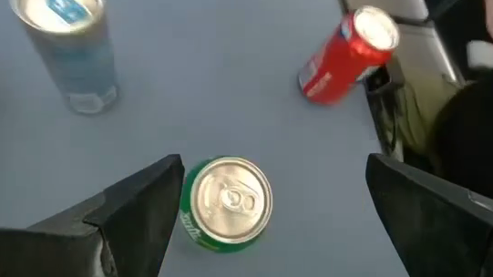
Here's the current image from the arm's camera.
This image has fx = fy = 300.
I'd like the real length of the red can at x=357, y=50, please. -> Around 130 millimetres, longest side.
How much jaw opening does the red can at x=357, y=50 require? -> It measures about 57 millimetres.
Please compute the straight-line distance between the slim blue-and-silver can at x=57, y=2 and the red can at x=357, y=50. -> ~259 millimetres
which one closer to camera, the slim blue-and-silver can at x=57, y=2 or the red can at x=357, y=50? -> It looks like the slim blue-and-silver can is nearer.
